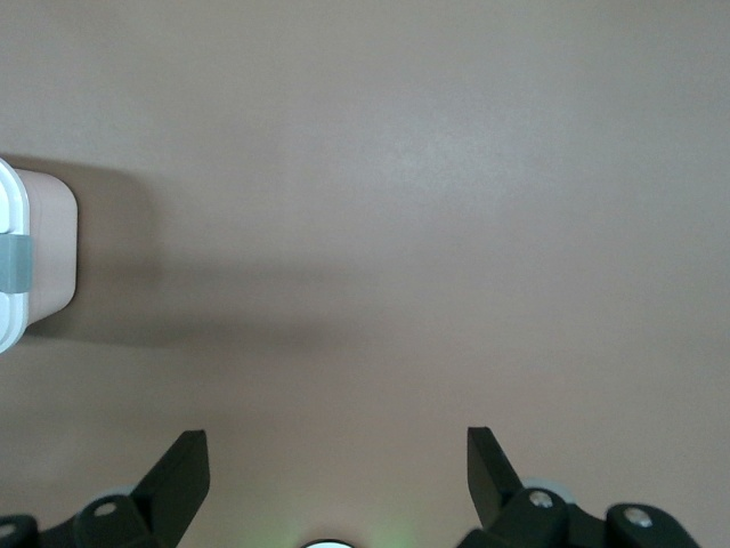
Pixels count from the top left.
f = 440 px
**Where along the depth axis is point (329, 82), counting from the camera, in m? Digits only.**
0.590

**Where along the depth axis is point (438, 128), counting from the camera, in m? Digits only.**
0.600

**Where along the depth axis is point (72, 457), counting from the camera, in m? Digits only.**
0.676

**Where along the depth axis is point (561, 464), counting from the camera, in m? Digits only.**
0.680

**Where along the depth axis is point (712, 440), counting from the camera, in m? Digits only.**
0.672

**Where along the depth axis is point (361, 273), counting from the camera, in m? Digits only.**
0.632

